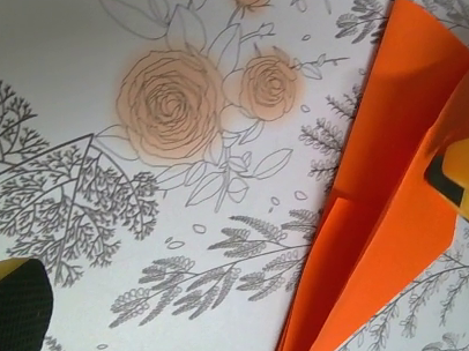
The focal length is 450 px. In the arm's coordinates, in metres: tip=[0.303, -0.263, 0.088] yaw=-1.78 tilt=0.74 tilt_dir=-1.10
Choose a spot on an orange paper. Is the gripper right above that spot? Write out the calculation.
Orange paper: pixel (385, 228)
Spot straight below the gripper: (144, 212)
Gap right in the picture ≈ 0.118 m
Gap up in the picture ≈ -0.024 m
Picture right, in the arm's axes = (cos(yaw), sin(yaw)) = (cos(-1.78), sin(-1.78)) = (-0.208, -0.978)
Picture up, in the arm's axes = (-sin(yaw), cos(yaw)) = (0.978, -0.208)
Move = gap right * picture right + gap up * picture up = 0.118 * (-0.208, -0.978) + (-0.024) * (0.978, -0.208) = (-0.048, -0.110) m
Goal = tip + move = (0.303, -0.263) + (-0.048, -0.110) = (0.255, -0.373) m
Length of the move = sqrt((-0.048)^2 + (-0.110)^2) = 0.120 m
Lined up (within 0.02 m)? 0.120 >= 0.02, so no
